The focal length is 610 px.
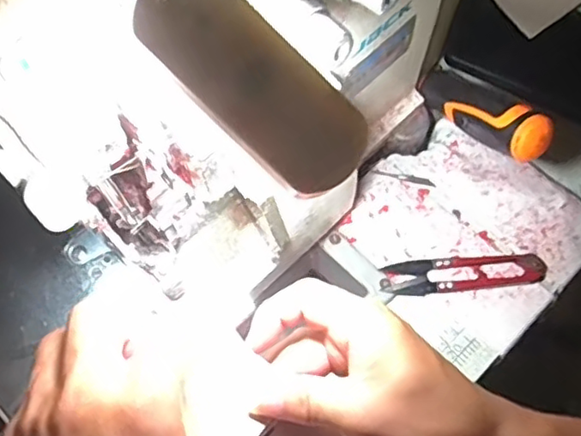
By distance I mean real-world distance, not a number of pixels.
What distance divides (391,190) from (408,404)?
0.665 feet

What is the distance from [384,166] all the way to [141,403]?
0.272m

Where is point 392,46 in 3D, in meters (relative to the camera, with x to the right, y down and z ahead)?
(0.057, -0.094, 0.354)

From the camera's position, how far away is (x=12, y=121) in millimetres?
200

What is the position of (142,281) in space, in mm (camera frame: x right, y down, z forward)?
(-69, 31, 280)

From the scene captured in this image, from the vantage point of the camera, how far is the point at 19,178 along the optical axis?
210 millimetres

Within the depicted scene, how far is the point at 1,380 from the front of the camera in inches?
10.37

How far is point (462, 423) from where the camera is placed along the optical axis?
24.0 cm

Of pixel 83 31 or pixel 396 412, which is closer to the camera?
pixel 83 31

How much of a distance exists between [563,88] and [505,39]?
5.7 centimetres

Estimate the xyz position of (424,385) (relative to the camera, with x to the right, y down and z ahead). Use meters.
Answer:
(0.054, 0.069, 0.240)

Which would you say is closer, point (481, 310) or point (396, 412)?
point (396, 412)

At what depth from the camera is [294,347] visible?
276 millimetres

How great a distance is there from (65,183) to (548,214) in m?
0.310

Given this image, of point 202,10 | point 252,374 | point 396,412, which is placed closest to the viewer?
point 202,10

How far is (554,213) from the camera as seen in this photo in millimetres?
402

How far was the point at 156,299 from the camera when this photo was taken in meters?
0.276

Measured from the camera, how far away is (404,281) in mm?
393

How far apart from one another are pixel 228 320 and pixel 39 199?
0.320 ft

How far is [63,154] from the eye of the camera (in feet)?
0.716

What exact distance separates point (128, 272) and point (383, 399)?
130 mm

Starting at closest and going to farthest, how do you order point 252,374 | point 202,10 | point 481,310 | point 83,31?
1. point 202,10
2. point 83,31
3. point 252,374
4. point 481,310
